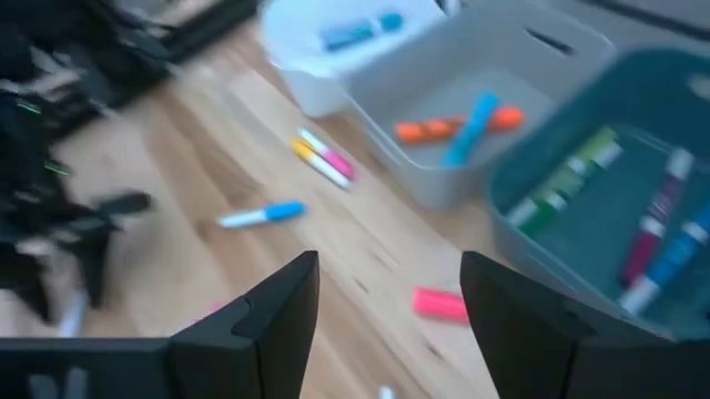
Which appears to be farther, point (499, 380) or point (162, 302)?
point (162, 302)

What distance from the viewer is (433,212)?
0.328 metres

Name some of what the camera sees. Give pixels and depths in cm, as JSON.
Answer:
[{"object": "pink marker", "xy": [440, 302], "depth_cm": 27.1}]

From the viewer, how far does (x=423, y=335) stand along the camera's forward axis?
10.87 inches

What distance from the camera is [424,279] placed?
0.978ft

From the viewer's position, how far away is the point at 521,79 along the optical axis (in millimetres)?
379

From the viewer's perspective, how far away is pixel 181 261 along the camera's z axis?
0.354 metres

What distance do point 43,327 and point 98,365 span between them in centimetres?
42.9

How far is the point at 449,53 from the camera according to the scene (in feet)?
1.218

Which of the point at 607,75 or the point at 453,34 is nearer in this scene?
the point at 607,75

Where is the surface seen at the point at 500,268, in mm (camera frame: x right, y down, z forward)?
(36, 17, 91)

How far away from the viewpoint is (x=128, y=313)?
0.336 meters

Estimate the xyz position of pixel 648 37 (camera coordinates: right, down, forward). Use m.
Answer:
(0.315, -0.178, 0.385)

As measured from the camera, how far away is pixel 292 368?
0.256 feet

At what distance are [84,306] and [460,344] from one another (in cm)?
35.3

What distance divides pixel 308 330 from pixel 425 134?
0.289m

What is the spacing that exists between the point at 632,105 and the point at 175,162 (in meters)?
0.469

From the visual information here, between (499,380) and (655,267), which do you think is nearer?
(499,380)
